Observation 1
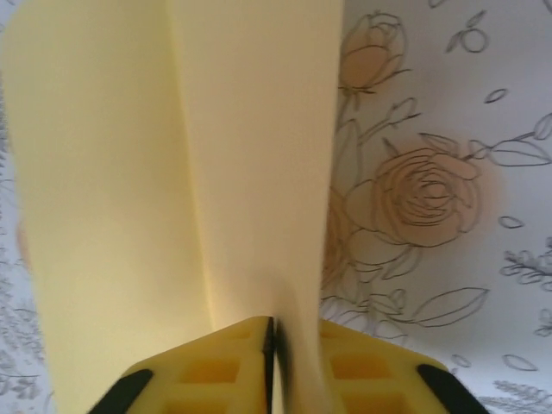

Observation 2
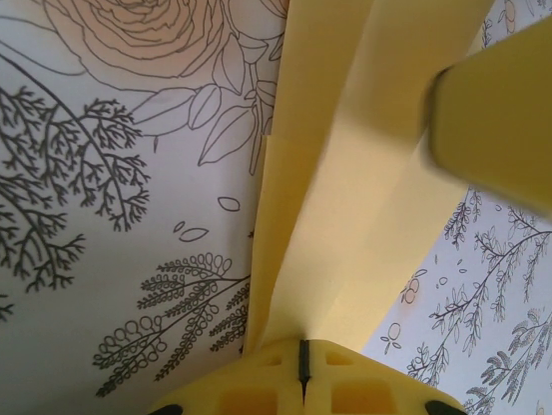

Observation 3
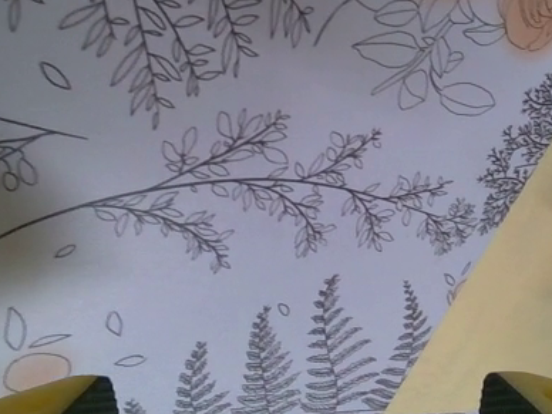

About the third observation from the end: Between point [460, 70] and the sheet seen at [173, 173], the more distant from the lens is the sheet seen at [173, 173].
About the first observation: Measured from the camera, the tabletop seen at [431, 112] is 8.3 cm away.
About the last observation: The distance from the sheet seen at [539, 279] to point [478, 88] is 9.5 cm.
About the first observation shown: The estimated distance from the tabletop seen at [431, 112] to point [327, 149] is 2.8 cm.
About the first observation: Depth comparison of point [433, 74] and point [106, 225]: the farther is point [106, 225].
